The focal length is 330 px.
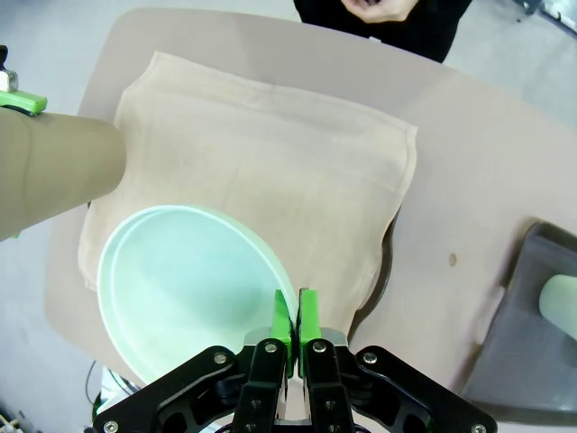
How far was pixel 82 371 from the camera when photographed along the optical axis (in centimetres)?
143.1

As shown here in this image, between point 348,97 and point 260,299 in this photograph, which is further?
point 348,97

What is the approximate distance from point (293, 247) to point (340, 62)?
0.799 feet

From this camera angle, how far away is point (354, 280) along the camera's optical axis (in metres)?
0.382

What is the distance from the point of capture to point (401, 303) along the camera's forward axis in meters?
0.388

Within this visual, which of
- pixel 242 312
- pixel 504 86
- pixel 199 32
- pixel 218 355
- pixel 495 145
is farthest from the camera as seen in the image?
pixel 504 86

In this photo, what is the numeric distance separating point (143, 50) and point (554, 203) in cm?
64.2

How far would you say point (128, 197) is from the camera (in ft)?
1.387

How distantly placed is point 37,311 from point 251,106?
1.902 meters

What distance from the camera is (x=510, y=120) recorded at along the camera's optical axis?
0.356 m

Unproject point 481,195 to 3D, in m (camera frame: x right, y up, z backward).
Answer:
(0.240, 0.036, -0.367)

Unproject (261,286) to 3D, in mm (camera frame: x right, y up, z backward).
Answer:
(-15, -31, -160)

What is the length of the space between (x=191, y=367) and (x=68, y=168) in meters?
0.317

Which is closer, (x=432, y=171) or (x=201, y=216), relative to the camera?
(x=201, y=216)

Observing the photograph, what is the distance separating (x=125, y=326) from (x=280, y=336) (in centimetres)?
9.9

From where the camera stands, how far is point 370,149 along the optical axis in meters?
0.371

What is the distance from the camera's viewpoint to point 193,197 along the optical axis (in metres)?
0.410

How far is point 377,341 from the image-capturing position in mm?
395

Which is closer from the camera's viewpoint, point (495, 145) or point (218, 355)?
point (218, 355)

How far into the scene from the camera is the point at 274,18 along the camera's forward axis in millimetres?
393

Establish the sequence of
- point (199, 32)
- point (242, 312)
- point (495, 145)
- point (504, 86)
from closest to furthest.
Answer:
point (242, 312), point (495, 145), point (199, 32), point (504, 86)

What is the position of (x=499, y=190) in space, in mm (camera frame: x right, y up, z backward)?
(266, 42, -364)

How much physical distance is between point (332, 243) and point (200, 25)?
0.363m
